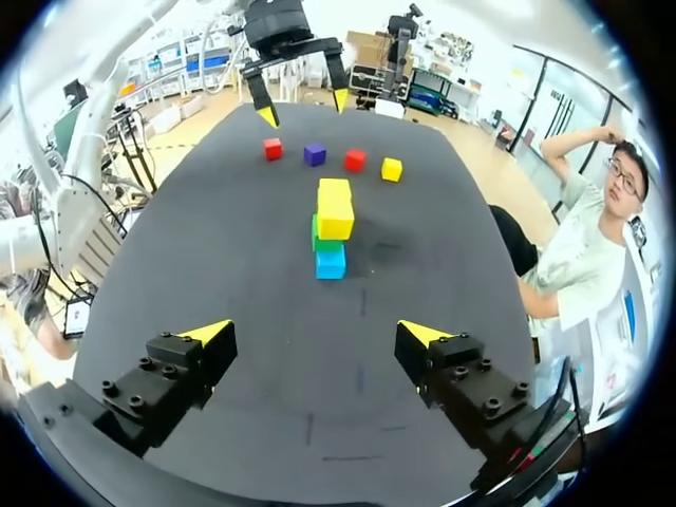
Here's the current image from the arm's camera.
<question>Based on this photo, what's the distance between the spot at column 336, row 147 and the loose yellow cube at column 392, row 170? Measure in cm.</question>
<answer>13.9</answer>
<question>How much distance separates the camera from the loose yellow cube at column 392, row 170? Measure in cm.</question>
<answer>37.4</answer>
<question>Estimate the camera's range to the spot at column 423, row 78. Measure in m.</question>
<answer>2.572</answer>
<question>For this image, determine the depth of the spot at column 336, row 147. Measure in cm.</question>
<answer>44.1</answer>
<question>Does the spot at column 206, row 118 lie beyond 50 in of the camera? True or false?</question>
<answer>True.</answer>
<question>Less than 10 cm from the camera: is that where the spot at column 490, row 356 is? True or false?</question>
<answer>False.</answer>
